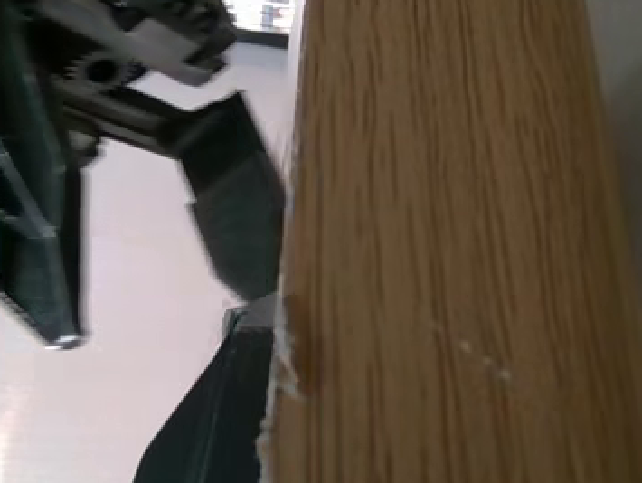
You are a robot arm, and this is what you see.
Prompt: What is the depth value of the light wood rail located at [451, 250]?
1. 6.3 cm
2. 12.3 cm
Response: 1.

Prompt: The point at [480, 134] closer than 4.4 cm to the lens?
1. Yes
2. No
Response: 2.

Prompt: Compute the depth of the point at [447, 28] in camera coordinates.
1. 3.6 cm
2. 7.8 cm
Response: 2.

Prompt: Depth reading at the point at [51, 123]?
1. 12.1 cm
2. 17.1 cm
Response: 1.

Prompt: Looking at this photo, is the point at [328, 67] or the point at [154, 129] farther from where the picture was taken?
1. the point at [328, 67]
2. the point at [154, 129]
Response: 2.

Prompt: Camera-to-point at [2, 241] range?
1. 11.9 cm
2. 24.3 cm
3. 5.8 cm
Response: 1.

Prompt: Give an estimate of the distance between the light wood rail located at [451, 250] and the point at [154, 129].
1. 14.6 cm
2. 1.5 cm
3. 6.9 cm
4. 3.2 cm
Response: 1.

